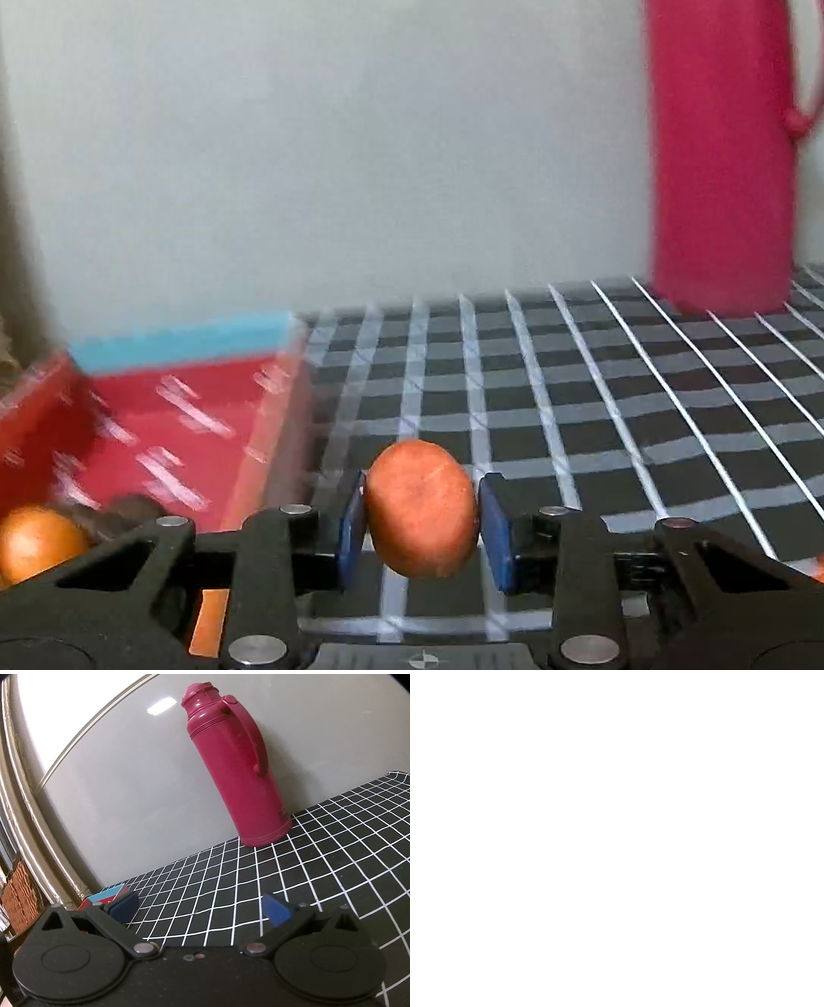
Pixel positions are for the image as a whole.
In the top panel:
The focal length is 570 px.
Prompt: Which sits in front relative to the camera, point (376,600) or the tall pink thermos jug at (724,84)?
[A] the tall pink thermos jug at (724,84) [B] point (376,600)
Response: B

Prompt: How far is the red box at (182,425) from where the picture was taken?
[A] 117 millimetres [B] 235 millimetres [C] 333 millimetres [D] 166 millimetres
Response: C

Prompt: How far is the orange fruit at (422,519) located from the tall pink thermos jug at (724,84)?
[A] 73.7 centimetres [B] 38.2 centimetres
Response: B

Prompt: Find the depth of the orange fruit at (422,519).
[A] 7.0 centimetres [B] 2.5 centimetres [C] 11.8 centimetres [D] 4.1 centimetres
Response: C

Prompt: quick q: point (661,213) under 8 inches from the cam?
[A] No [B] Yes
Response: A

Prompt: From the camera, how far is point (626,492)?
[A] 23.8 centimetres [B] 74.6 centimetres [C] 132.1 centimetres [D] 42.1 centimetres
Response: A

